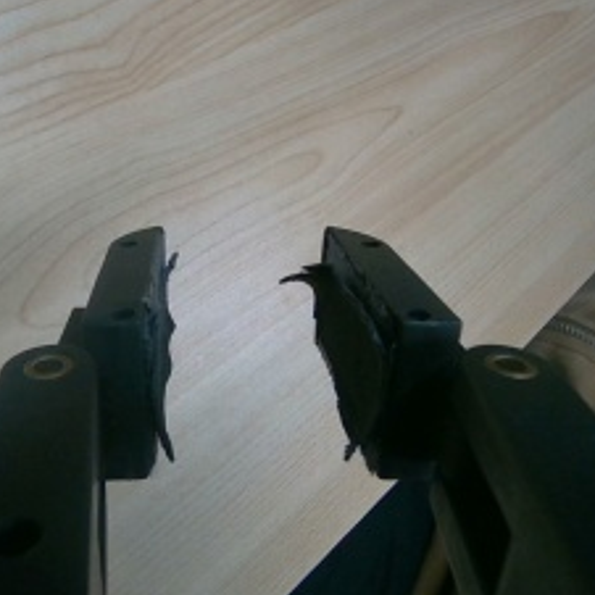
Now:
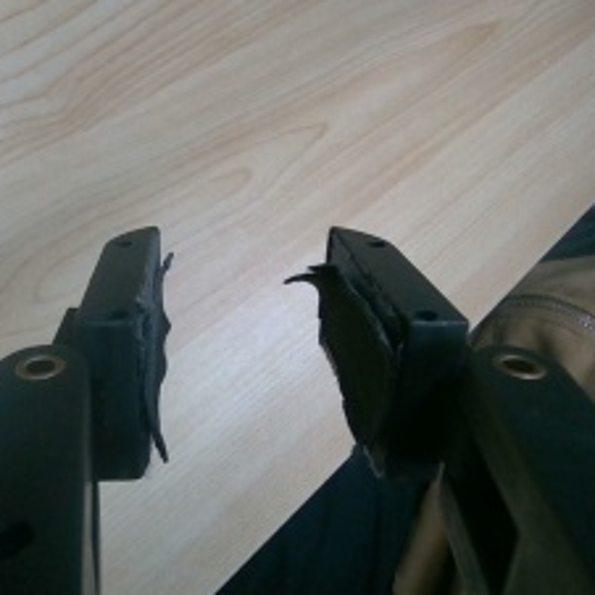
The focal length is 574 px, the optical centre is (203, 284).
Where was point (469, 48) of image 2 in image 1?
[545, 37]
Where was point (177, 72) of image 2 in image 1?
[251, 32]
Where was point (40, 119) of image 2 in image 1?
[100, 73]
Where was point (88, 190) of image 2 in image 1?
[149, 161]
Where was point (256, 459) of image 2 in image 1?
[312, 475]
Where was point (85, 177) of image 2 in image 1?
[146, 146]
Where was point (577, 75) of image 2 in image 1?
out of view
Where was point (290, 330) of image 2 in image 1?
hidden
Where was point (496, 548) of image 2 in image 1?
on the gripper
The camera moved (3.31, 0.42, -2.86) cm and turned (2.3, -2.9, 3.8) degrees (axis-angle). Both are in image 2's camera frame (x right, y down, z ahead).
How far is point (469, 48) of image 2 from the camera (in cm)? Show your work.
Same point in image 1: (545, 37)
Lens distortion: small
Without the rotation = (545, 37) rotated by (-2.3, 2.9, -3.8) degrees = (562, 33)
Parallax in x = 562 - 469 = 93 px
Pixels from centre = 562 - 203 = 359 px
Depth = (focal length × move right - pixels from centre × move ahead) / parallax = (574 × 3.31 - 359 × (-2.86)) / 93 = (1899.94 - (-1026.74)) / 93 = 2926.68 / 93 = 31.5 cm
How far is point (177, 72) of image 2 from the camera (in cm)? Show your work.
Same point in image 1: (251, 32)
Lens distortion: small
Without the rotation = (251, 32) rotated by (-2.3, 2.9, -3.8) degrees = (263, 54)
Parallax in x = 263 - 177 = 86 px
Pixels from centre = 263 - 203 = 60 px
Depth = (focal length × move right - pixels from centre × move ahead) / parallax = (574 × 3.31 - 60 × (-2.86)) / 86 = (1899.94 - (-171.6)) / 86 = 2071.54 / 86 = 24.1 cm
